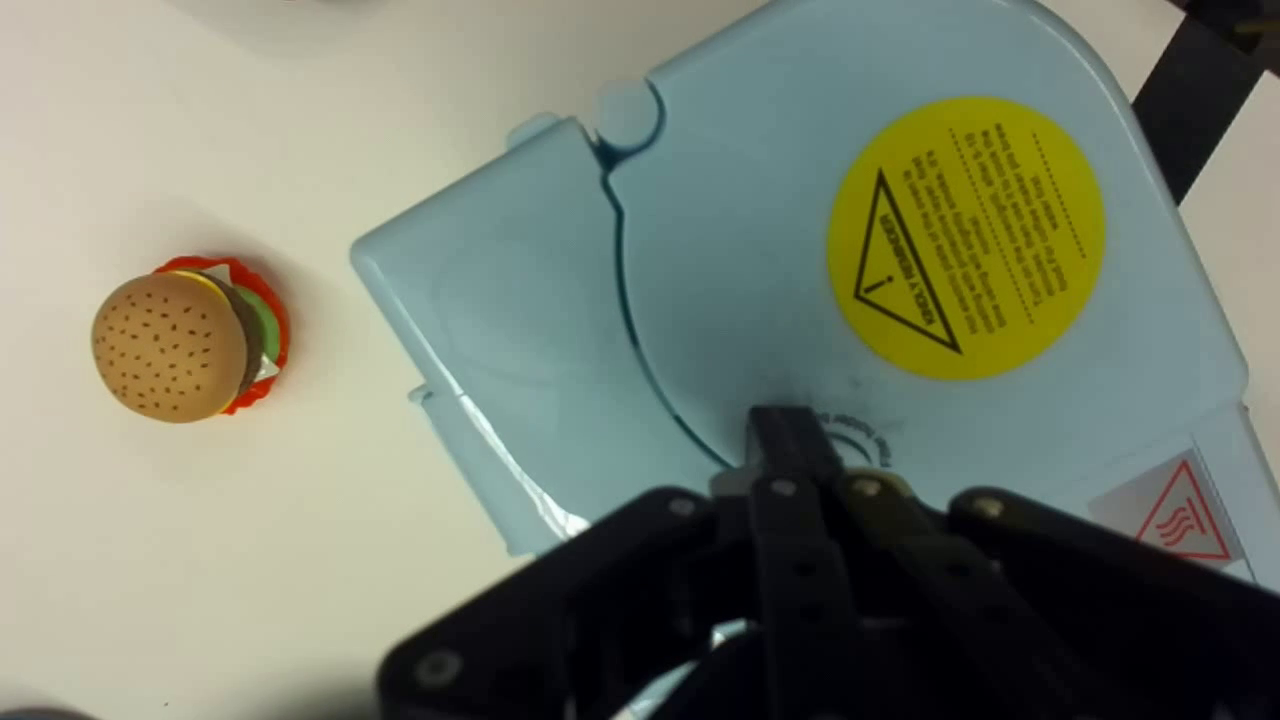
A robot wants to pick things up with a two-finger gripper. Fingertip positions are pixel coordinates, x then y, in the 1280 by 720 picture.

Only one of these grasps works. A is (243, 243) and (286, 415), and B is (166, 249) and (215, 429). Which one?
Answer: B

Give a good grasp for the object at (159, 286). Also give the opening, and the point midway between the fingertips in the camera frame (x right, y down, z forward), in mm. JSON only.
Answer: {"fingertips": [[153, 251], [238, 425]], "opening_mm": 90, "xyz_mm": [-211, -11, 351]}

